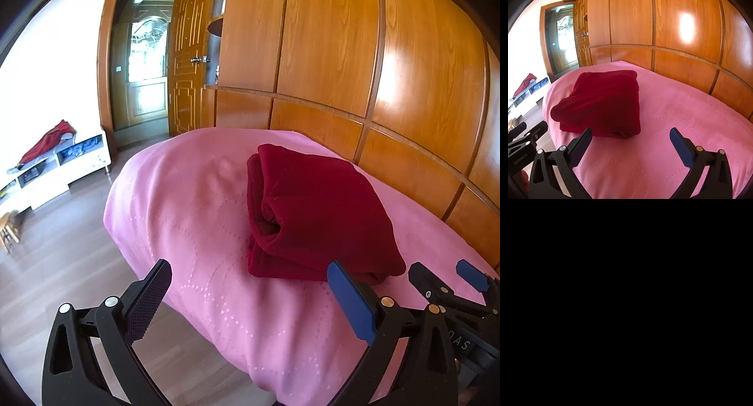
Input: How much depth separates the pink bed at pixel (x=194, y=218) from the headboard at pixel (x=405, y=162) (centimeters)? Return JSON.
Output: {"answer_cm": 13.7}
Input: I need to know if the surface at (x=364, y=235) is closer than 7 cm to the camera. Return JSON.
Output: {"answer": false}
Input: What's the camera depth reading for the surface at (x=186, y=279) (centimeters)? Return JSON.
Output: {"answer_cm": 19.7}
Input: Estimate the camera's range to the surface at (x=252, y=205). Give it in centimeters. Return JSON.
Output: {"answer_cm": 20.8}
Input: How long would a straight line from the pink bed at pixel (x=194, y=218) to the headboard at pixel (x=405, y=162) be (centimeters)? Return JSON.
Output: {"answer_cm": 52.7}
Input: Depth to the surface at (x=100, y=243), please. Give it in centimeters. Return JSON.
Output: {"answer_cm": 81.5}
